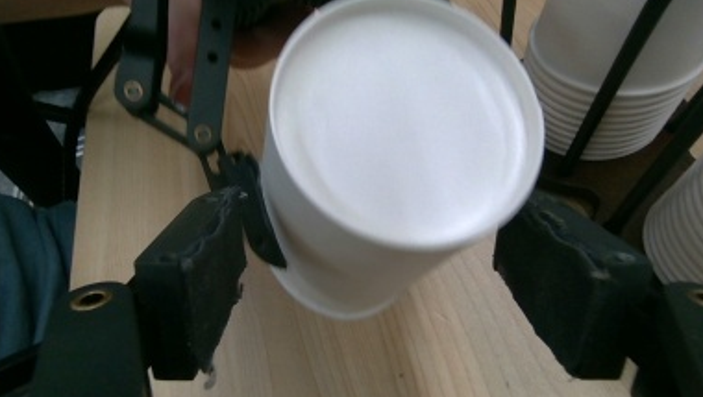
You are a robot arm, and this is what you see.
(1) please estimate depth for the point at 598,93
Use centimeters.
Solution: about 16.9 cm
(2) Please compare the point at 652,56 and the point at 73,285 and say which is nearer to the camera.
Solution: the point at 652,56
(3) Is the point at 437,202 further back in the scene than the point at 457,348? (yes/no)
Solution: no
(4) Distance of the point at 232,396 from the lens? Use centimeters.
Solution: about 19.7 cm
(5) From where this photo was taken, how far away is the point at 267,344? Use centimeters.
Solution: about 20.7 cm
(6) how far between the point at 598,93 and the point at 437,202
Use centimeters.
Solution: about 12.0 cm
